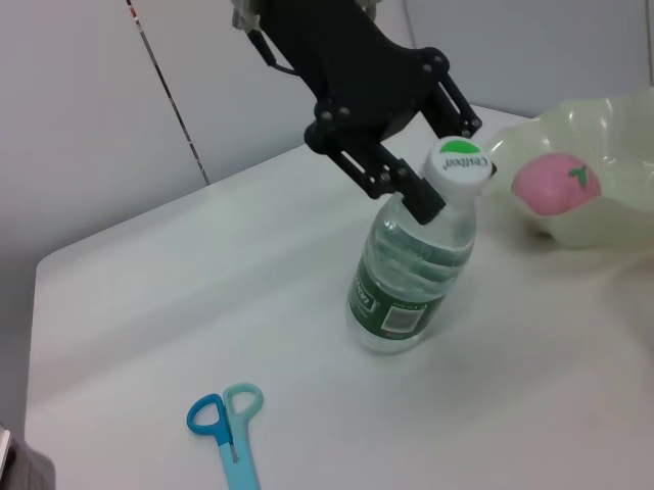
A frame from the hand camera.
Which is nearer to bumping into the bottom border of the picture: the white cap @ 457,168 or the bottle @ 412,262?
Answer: the bottle
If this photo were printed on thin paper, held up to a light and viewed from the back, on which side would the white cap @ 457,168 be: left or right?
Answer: left
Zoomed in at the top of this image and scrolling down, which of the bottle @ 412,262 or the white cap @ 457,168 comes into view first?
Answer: the white cap
